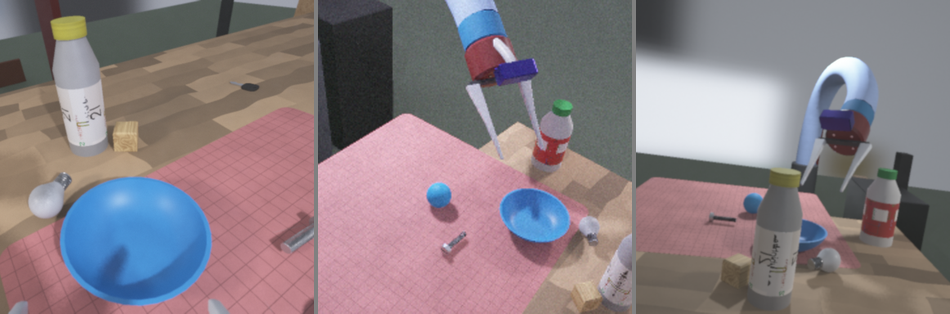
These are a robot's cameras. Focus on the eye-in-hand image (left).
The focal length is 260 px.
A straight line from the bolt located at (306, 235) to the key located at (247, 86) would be 27 centimetres long.
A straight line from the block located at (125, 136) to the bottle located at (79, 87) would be 7 centimetres long.
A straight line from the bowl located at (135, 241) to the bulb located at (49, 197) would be 8 centimetres long.
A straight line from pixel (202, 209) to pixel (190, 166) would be 6 centimetres long.
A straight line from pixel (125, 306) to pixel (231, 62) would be 46 centimetres long.
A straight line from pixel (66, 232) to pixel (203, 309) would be 10 centimetres long.
